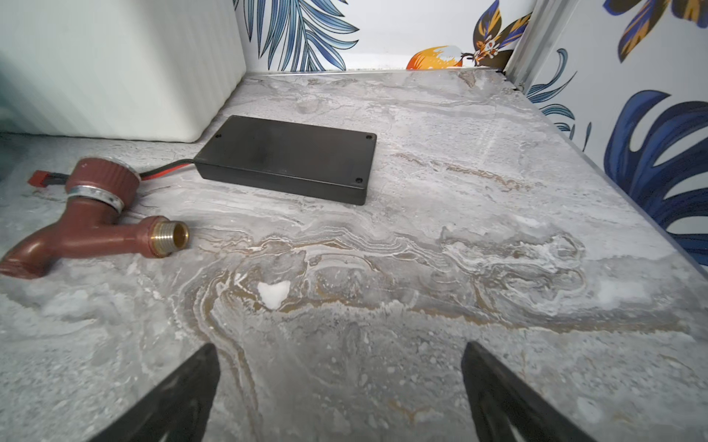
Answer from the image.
Compute the depth of the black box in camera coordinates.
Answer:
approximately 206 mm
Estimate the camera's range to the brown tap.
Answer:
approximately 167 mm
How far do you reckon the black box seen at (291, 156) is from the brown tap seen at (88, 225)?
Answer:
approximately 145 mm
What size is the black box along its longest edge?
Answer:
approximately 142 mm
